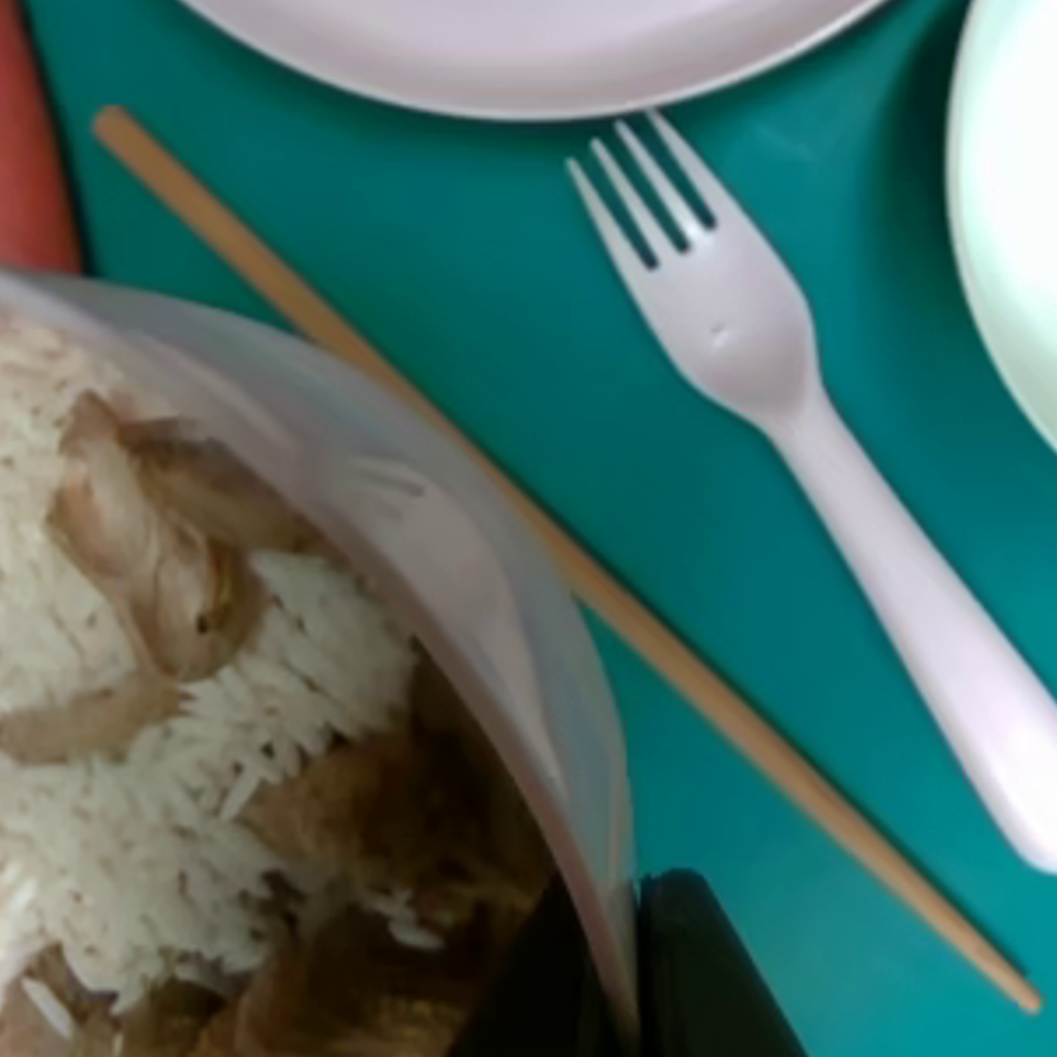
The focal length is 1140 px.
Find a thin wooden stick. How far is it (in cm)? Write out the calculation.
Location: (124, 138)
Opposite edges: (99, 113), (1037, 1007)
Size in pixels = sqrt((1037 - 99)^2 + (1007 - 113)^2) = 1296 px
Real size ≈ 24.7 cm
Distance = focal length * real size / size in pixels = 1140 * 24.7 / 1296 = 21.7 cm
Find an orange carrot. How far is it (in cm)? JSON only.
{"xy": [1, 208], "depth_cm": 19.3}
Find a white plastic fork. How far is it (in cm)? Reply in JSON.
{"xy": [715, 295], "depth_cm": 20.2}
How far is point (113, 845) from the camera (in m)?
0.10
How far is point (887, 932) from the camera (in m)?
0.23
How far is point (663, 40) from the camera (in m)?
0.19
